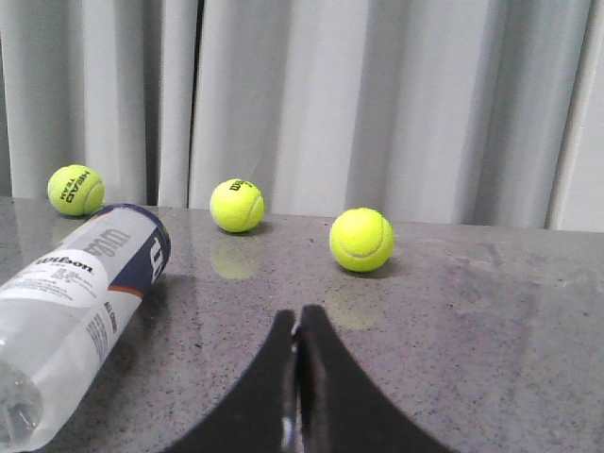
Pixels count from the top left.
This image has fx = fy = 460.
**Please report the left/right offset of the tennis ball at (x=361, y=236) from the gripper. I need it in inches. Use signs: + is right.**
2.3

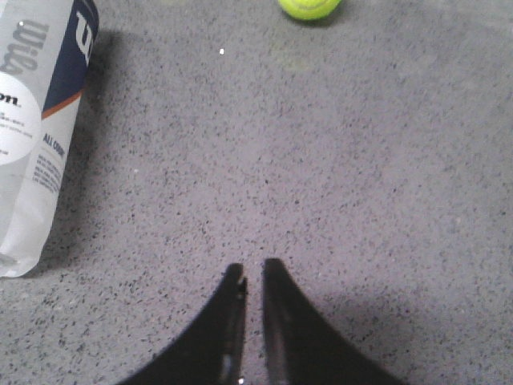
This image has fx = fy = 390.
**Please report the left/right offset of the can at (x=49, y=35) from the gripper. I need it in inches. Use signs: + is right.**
-5.6

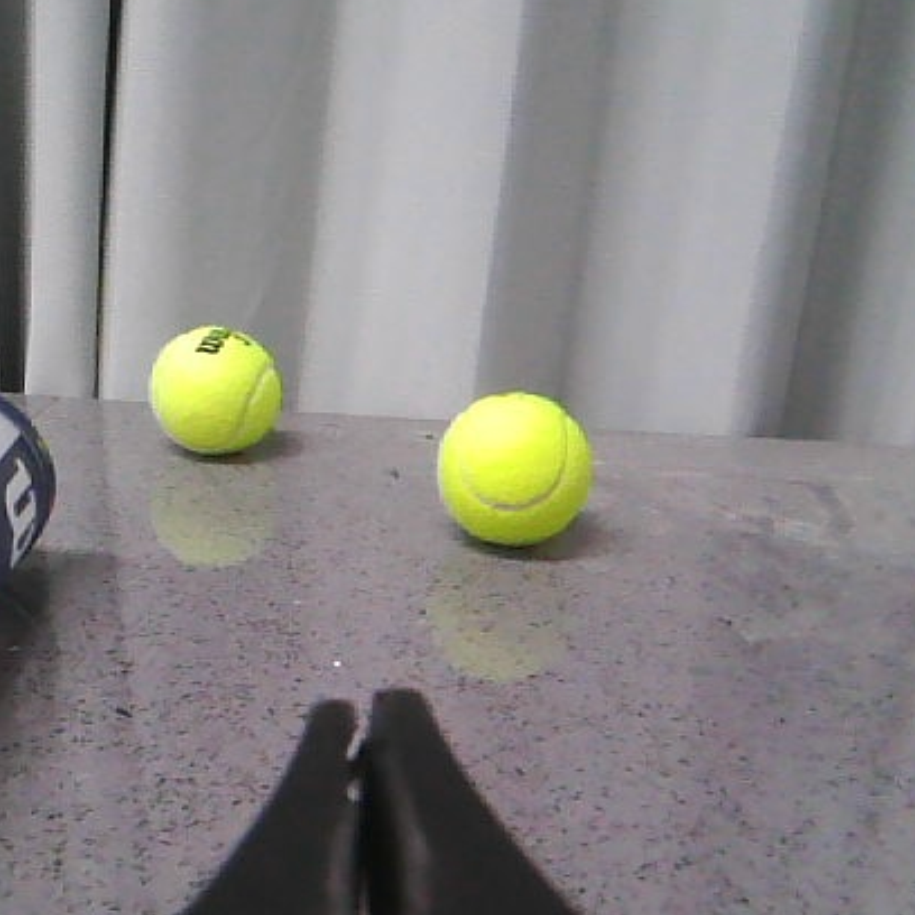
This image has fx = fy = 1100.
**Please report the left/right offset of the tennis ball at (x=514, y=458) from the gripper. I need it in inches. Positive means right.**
2.2

